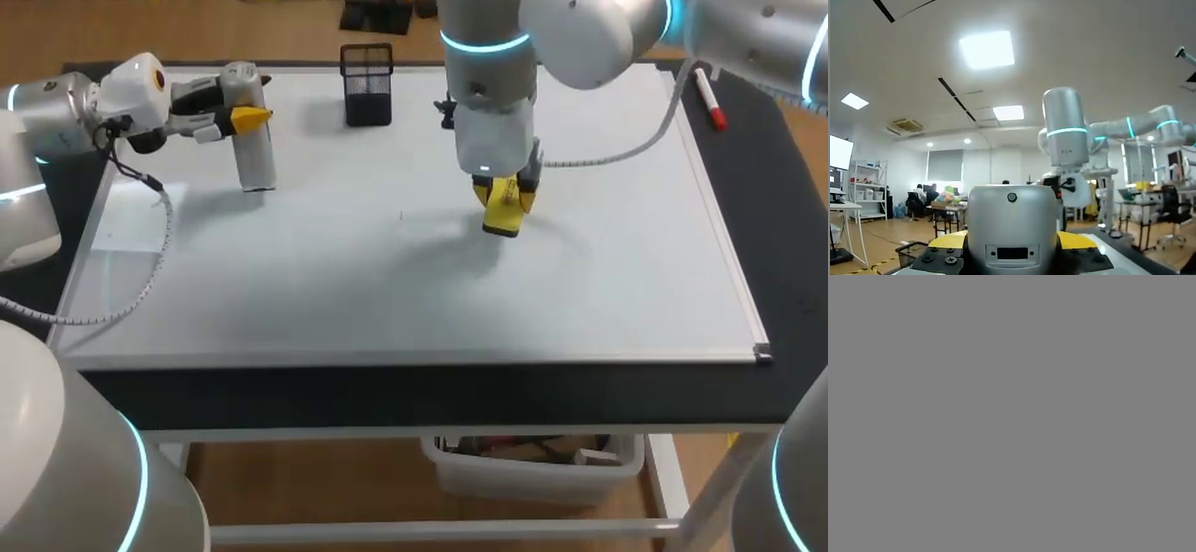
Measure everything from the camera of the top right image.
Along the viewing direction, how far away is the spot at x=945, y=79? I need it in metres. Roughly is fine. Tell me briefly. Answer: Looks like 2.4 metres.
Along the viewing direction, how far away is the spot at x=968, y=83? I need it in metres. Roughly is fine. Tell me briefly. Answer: Looks like 2.6 metres.
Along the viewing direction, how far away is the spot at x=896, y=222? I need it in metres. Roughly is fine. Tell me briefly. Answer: Looks like 3.1 metres.
